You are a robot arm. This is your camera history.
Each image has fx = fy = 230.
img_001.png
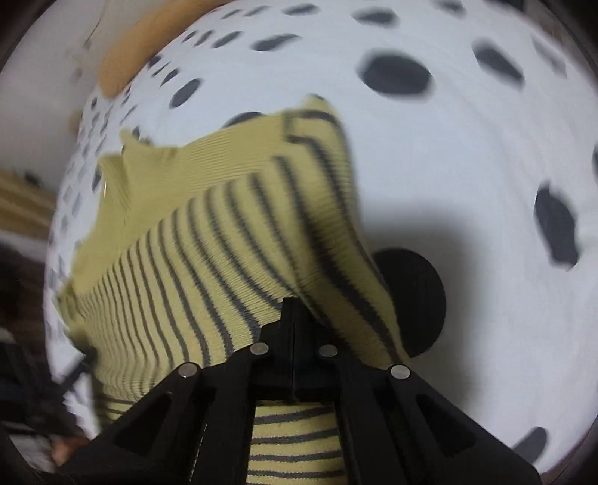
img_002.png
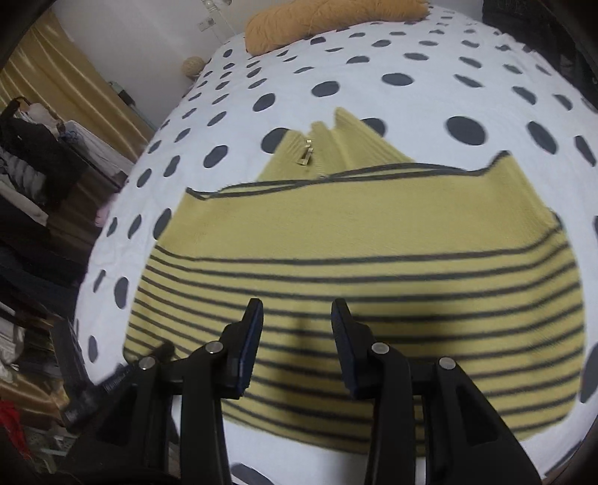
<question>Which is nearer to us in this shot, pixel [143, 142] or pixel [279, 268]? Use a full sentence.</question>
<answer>Pixel [143, 142] and pixel [279, 268] differ in depth, and the closer of them is pixel [279, 268].</answer>
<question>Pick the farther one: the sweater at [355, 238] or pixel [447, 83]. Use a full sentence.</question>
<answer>Comparing how far the sweater at [355, 238] and pixel [447, 83] are from the camera, the farther is pixel [447, 83].</answer>
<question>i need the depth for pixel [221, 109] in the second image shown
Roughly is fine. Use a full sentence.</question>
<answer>Pixel [221, 109] in the second image shown sits 51 centimeters from the camera.</answer>
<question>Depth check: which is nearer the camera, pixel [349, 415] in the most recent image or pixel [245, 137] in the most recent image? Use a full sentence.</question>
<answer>Weighing pixel [349, 415] in the most recent image against pixel [245, 137] in the most recent image for camera distance, the nearer is pixel [349, 415] in the most recent image.</answer>
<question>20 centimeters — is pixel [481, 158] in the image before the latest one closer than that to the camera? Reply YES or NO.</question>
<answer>YES</answer>
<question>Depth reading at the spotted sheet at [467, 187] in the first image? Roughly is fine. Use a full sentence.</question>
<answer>The camera sees the spotted sheet at [467, 187] in the first image at a depth of 10 centimeters.</answer>
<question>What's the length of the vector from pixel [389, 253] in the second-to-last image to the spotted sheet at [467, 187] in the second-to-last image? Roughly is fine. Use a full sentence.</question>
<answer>The Euclidean distance from pixel [389, 253] in the second-to-last image to the spotted sheet at [467, 187] in the second-to-last image measures 6 centimeters.</answer>
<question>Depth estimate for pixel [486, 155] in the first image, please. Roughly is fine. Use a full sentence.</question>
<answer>The distance between the lens and pixel [486, 155] in the first image is 10 centimeters.</answer>
